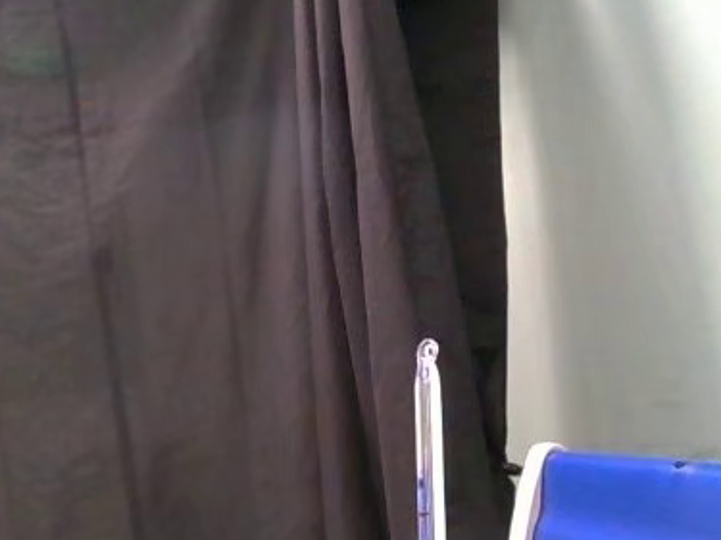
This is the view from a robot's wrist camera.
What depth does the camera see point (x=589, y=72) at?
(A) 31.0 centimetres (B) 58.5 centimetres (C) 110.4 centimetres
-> C
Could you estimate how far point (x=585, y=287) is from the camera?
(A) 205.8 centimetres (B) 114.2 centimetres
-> B
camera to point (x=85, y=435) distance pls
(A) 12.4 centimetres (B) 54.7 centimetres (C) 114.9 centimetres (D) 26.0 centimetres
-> C
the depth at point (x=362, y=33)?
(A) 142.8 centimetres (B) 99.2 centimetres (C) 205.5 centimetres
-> B
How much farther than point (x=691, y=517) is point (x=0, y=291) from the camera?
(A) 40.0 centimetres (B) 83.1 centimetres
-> B
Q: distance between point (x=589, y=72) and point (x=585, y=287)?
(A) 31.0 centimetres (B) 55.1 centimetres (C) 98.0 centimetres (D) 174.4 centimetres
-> A
